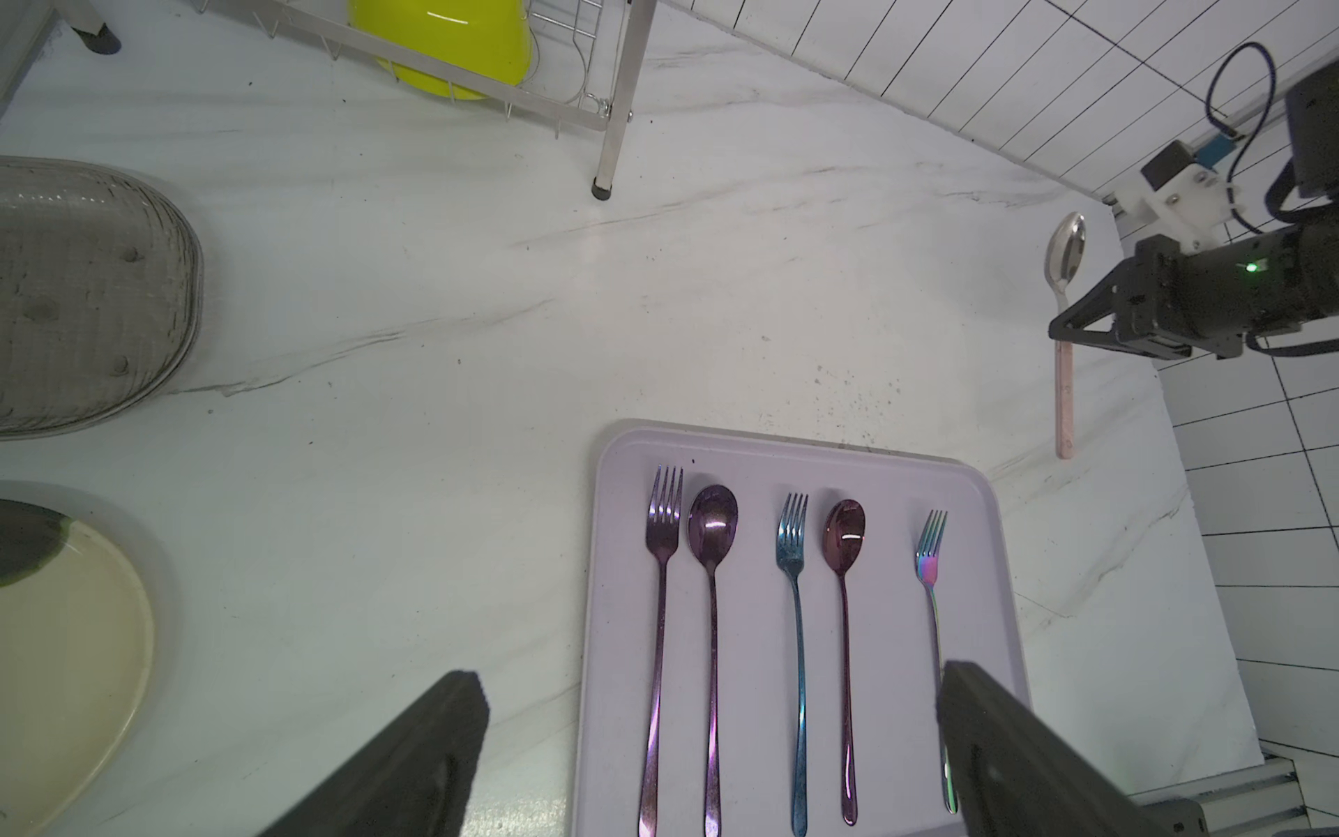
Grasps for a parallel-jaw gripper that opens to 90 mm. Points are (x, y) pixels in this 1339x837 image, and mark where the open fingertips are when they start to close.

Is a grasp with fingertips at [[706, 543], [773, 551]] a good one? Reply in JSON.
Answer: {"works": false, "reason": "finger_hits_object"}

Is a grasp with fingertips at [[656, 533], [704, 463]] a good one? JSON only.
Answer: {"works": false, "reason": "slips"}

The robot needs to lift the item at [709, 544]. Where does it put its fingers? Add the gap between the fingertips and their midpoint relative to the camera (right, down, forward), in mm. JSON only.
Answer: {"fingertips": [[662, 536], [752, 527]], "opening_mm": 73, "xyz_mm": [20, 78, 343]}

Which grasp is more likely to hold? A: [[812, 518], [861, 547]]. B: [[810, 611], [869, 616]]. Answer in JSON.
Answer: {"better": "A", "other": "misses"}

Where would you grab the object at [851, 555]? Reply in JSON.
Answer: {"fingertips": [[809, 541], [862, 553]]}

